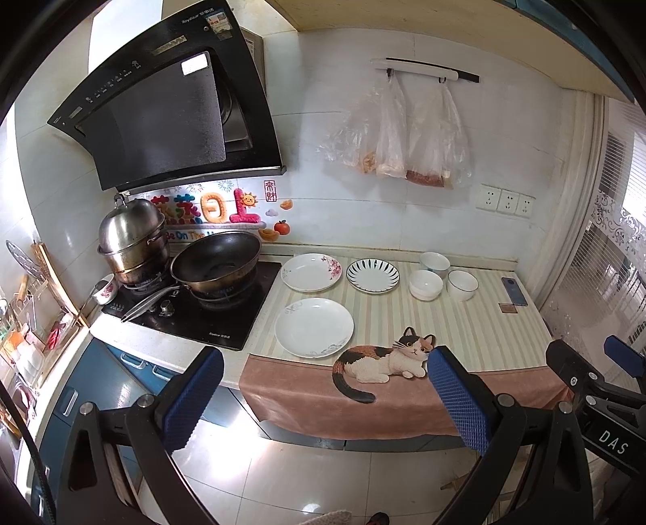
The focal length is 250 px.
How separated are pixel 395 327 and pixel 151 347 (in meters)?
0.750

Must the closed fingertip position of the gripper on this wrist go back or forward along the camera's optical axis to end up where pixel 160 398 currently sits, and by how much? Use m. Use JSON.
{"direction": "back", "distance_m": 0.059}

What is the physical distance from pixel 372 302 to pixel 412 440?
2.039 ft

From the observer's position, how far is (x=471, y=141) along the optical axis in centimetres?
61.0

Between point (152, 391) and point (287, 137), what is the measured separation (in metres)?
1.221

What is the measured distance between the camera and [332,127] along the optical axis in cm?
67.1

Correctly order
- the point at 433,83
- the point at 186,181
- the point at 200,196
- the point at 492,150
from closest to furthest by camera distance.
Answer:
the point at 433,83
the point at 492,150
the point at 186,181
the point at 200,196

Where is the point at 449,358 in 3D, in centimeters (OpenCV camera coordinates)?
(5.9, 4.0, 10.2)

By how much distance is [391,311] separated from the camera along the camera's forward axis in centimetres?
73.0

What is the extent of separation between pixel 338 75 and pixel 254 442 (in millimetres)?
1603

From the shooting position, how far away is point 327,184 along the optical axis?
31.56 inches

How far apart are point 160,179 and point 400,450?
61.00 inches

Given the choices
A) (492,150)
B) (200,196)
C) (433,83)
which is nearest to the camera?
(433,83)

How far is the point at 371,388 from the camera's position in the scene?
0.535 metres

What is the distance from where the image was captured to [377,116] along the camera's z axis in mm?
581

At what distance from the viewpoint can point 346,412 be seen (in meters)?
0.532

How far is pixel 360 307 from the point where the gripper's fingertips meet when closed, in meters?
0.632

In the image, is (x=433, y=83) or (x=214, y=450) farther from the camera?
(x=214, y=450)

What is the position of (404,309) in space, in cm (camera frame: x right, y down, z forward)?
(25.0, 10.8, 73.5)

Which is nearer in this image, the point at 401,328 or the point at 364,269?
the point at 401,328

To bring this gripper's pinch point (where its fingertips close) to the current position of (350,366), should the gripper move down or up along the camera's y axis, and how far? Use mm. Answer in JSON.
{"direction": "down", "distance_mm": 194}

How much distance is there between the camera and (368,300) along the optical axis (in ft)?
2.537

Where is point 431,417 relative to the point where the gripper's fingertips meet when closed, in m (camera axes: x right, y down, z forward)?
(0.276, 0.331, 0.386)

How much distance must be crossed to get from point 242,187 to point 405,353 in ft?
2.555

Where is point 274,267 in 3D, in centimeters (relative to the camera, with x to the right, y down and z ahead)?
(-18.7, -2.5, 92.1)

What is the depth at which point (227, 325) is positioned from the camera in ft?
2.268
